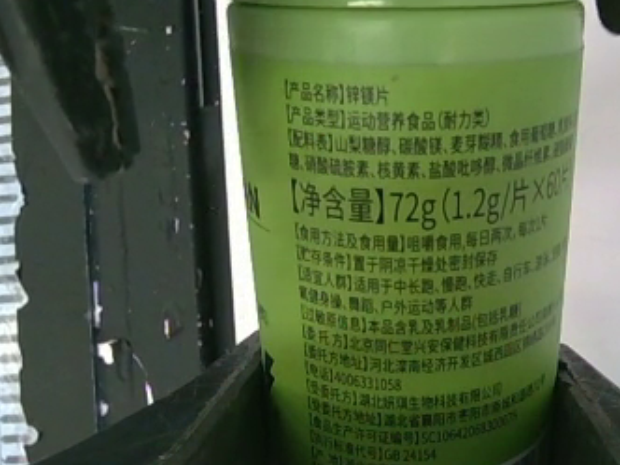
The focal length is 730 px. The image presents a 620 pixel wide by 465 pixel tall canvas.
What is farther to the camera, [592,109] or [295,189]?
[592,109]

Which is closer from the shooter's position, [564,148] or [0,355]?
[564,148]

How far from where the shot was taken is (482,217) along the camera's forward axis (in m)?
0.090

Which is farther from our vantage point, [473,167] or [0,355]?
[0,355]

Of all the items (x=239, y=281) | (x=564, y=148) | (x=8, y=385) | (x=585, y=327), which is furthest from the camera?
(x=8, y=385)

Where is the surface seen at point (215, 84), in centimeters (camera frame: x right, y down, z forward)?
(-4.9, -7.8, 40.6)

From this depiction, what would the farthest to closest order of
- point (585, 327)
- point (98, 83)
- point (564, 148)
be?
point (585, 327), point (564, 148), point (98, 83)

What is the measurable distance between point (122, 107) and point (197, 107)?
338 mm

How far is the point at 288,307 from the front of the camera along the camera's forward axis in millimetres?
103

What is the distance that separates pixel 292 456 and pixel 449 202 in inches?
2.01

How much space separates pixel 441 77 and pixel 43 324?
0.378 meters

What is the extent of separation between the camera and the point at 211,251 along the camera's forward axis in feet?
1.315

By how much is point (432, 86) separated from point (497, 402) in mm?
47

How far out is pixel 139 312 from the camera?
0.407 meters

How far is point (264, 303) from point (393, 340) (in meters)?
0.023

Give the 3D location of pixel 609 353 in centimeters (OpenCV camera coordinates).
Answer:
(14.4, 5.8, 33.3)

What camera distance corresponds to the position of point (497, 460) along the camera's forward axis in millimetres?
106

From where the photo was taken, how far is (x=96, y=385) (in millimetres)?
409

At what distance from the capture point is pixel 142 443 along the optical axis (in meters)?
0.092

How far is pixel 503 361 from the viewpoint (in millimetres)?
100

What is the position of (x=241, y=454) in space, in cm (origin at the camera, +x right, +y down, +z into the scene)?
(-1.0, 3.4, 11.4)

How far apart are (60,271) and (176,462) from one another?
353 mm

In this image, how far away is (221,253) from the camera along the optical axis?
399 millimetres
